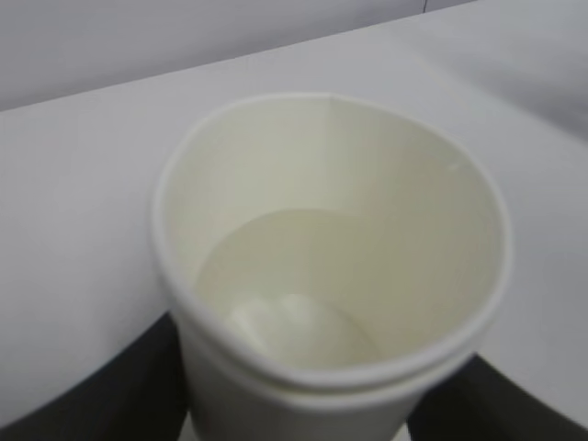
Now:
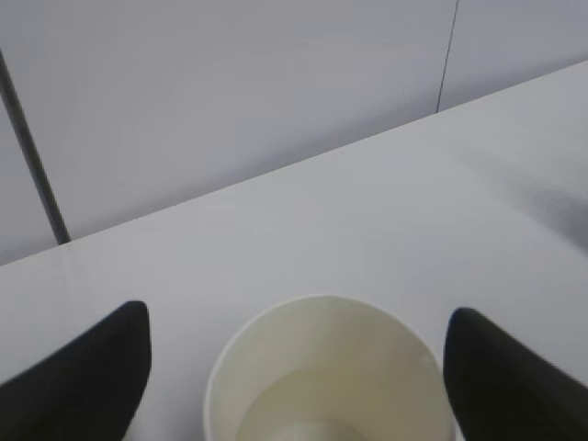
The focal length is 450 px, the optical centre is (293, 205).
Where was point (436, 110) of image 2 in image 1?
[423, 11]
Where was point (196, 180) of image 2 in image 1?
[142, 57]
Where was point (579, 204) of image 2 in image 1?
[582, 99]
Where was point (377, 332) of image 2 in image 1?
[379, 148]
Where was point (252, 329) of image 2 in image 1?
[196, 136]
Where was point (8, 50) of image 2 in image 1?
out of view
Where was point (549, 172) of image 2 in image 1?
[549, 69]
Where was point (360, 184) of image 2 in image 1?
[339, 72]
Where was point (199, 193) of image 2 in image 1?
[147, 76]
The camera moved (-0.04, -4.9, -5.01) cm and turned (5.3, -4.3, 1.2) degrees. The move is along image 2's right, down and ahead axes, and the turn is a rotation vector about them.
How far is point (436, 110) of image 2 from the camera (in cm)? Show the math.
Same point in image 1: (423, 11)
Lens distortion: small
With the camera's turn undone = (423, 11) rotated by (-5.3, 4.3, -1.2) degrees = (451, 52)
Shift in y = 52 - 110 = -58 px
Pixels from centre = 52 - 205 = -153 px
Depth = (focal length · move down - pixels from centre · move ahead) / shift = (450 · (-4.9) - (-153) · (-5.01)) / (-58) = (-2205 - 766.53) / (-58) = -2971.53 / (-58) = 51.2 cm
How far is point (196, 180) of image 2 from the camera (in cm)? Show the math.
Same point in image 1: (142, 57)
Lens distortion: small
With the camera's turn undone = (142, 57) rotated by (-5.3, 4.3, -1.2) degrees = (179, 107)
Shift in y = 107 - 180 = -73 px
Pixels from centre = 107 - 205 = -98 px
Depth = (focal length · move down - pixels from centre · move ahead) / shift = (450 · (-4.9) - (-98) · (-5.01)) / (-73) = (-2205 - 490.98) / (-73) = -2695.98 / (-73) = 36.9 cm
